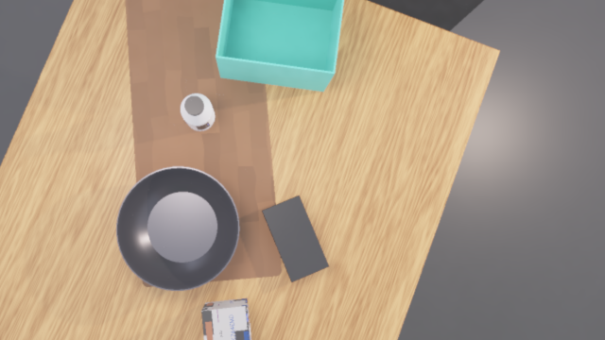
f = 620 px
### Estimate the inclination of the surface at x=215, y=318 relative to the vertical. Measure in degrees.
90°

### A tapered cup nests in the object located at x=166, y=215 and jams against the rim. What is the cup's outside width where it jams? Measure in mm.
192 mm

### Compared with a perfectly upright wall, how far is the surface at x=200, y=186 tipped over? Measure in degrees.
45°

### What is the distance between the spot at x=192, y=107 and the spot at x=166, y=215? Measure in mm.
210 mm

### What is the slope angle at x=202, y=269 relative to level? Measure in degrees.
49°

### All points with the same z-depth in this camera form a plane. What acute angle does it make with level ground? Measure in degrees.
6°

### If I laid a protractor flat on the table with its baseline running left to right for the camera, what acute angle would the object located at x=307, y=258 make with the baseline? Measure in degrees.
67°

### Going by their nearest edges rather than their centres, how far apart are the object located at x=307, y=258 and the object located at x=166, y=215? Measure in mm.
46 mm

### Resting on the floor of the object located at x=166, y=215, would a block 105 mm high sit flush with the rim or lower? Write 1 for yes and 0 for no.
0

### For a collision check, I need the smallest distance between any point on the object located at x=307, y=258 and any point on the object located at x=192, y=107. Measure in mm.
168 mm

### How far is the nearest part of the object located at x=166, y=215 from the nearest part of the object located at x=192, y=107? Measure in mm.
68 mm

